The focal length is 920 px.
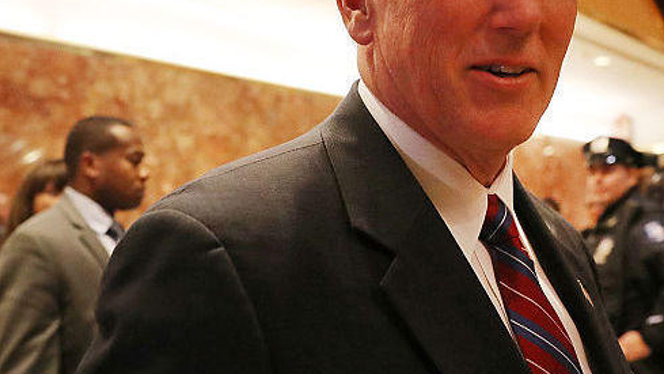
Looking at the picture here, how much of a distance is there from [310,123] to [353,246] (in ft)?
26.0

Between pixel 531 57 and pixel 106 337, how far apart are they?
1.93 feet

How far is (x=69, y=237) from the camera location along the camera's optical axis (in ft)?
11.8

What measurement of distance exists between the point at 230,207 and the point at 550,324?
460mm

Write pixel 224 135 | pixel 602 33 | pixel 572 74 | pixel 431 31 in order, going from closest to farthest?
pixel 431 31 < pixel 224 135 < pixel 602 33 < pixel 572 74

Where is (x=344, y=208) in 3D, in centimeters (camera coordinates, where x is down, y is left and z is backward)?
(3, -2, -107)

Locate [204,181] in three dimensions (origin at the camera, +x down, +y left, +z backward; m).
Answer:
(-0.01, 0.14, -1.03)

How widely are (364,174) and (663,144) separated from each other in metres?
15.9

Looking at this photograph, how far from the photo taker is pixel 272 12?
9216mm

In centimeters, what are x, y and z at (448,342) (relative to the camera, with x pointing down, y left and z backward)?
(17, -13, -100)

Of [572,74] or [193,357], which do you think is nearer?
[193,357]

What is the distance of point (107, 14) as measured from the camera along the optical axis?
26.2 feet

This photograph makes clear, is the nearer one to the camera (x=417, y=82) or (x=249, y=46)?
(x=417, y=82)

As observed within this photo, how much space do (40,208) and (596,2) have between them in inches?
252

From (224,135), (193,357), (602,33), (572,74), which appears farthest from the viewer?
(572,74)

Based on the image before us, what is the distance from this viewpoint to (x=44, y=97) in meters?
7.12

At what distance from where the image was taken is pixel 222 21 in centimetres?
892

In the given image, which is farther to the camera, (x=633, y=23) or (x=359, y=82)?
(x=633, y=23)

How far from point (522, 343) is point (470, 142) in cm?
26

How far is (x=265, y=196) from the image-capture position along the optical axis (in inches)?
40.4

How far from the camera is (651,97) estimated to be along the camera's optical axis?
46.7ft

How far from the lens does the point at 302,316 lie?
96 centimetres

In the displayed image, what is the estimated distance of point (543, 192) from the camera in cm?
1268
